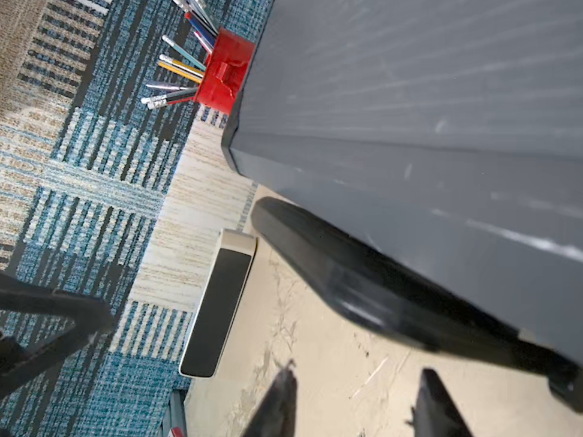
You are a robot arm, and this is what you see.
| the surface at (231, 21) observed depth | 23.7 inches |
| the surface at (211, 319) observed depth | 19.2 inches |
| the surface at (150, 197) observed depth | 24.2 inches |
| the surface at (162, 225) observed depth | 24.7 inches |
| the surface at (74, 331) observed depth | 8.3 inches |
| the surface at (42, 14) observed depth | 21.3 inches |
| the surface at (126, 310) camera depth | 24.9 inches |
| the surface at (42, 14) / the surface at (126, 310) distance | 15.0 inches |
